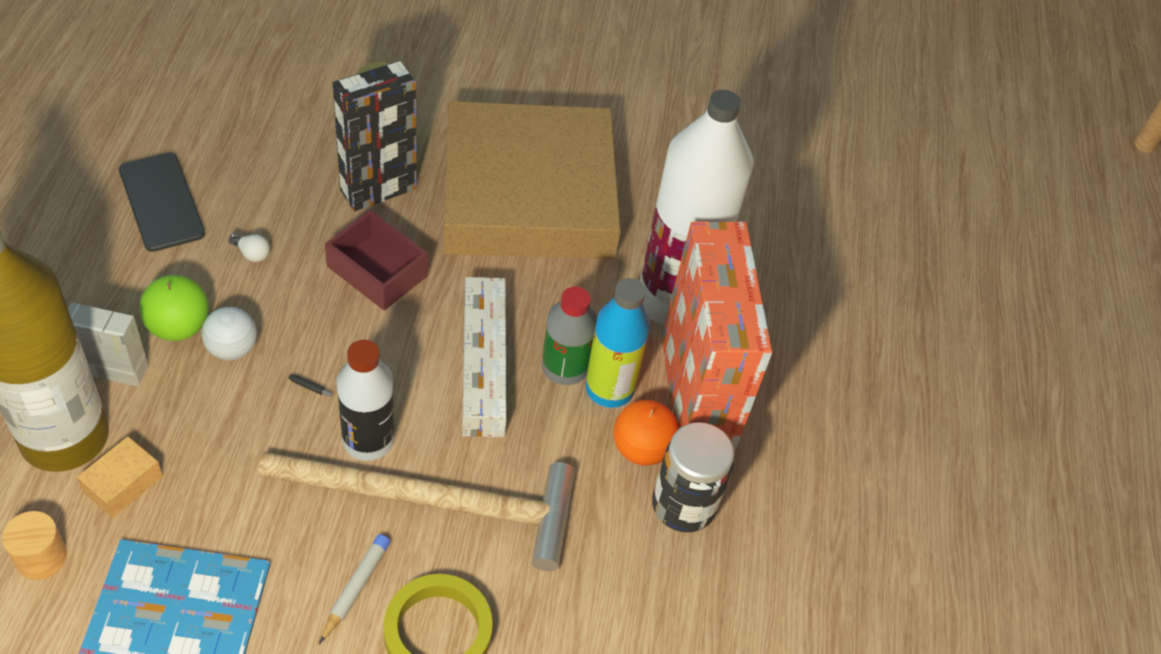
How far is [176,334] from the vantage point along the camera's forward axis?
1.36 metres

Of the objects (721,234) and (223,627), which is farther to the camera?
(721,234)

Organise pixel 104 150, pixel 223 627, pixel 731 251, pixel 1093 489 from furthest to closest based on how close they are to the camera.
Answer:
pixel 104 150
pixel 1093 489
pixel 731 251
pixel 223 627

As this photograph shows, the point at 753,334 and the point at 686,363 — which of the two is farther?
the point at 686,363

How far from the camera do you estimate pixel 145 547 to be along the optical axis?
123.4 cm

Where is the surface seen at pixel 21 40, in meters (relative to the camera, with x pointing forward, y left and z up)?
(1.642, 0.712, 0.365)

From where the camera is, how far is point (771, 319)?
1491mm

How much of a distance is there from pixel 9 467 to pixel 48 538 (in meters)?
0.13

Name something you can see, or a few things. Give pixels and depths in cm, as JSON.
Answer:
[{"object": "box", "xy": [716, 329], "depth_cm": 122.2}]

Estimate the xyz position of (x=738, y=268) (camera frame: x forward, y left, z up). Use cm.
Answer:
(127.0, -15.6, 5.8)

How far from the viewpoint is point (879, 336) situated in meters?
1.49

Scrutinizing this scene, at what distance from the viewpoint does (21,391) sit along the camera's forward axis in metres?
1.17

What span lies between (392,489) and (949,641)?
1.872 feet

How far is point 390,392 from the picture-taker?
125.7 cm

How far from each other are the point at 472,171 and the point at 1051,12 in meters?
0.94

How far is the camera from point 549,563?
125.7 cm

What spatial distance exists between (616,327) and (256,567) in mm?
420

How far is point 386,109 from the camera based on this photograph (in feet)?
4.67
